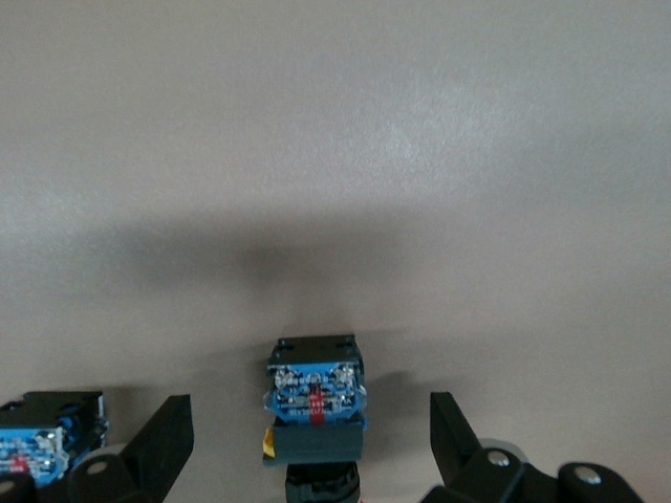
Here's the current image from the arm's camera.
Input: lateral delta fingertips to the red button at (316,402)
I need it in centimeters.
Output: right: 0.3
